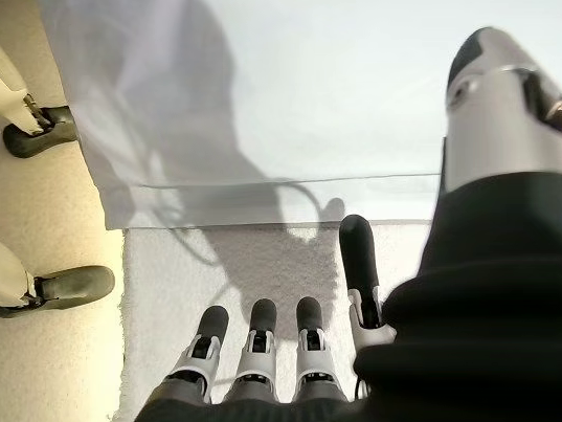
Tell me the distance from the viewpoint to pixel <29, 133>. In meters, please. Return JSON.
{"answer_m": 0.541}

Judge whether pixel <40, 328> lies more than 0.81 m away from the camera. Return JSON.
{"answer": false}

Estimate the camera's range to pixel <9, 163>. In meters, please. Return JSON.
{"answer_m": 0.526}

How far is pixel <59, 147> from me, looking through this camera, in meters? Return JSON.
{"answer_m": 0.547}

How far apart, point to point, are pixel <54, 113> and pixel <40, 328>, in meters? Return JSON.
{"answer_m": 0.348}

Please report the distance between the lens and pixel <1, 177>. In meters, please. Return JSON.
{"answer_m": 0.518}

